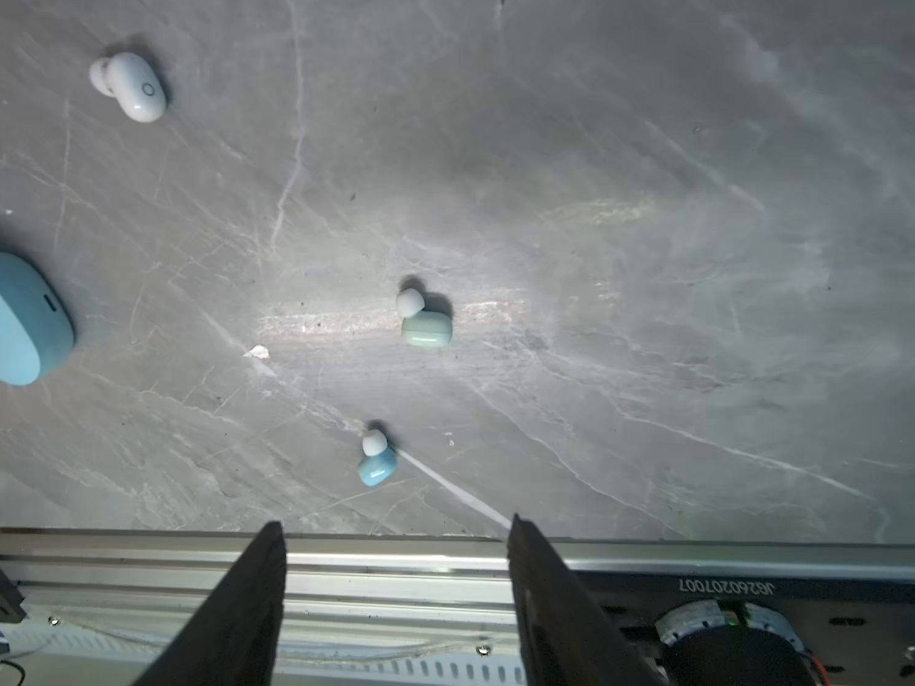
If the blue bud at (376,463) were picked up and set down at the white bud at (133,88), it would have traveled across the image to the left.
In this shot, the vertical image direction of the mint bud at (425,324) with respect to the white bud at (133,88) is down.
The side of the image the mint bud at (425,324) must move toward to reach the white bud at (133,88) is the left.
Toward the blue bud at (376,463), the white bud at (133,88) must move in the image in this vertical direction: down.
